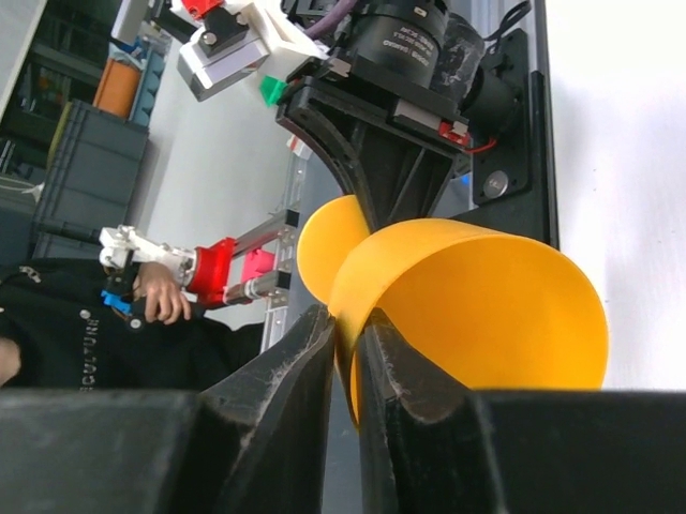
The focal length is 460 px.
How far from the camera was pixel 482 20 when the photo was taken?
572 millimetres

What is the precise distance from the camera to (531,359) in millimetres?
162

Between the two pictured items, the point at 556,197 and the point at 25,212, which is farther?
the point at 25,212

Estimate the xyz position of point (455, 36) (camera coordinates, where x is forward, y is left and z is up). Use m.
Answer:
(0.399, -0.098, 0.193)

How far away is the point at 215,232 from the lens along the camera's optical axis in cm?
221.5

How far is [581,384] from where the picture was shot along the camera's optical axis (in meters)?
0.147

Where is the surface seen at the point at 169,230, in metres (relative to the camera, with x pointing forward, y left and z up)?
(2.107, 0.784, 0.119)

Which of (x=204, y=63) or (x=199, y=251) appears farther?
(x=199, y=251)

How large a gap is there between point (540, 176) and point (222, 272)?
762mm

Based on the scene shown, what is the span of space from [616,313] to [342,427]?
14.97 inches

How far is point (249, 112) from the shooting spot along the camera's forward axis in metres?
2.467

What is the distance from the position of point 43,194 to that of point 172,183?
1.690ft

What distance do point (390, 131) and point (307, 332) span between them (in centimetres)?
17.9

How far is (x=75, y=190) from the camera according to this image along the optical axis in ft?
6.243

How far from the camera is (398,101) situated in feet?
0.840

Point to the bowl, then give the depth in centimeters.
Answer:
(480, 300), 16.8 centimeters

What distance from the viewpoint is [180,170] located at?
7.213 feet

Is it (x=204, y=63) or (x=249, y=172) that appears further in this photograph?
(x=249, y=172)
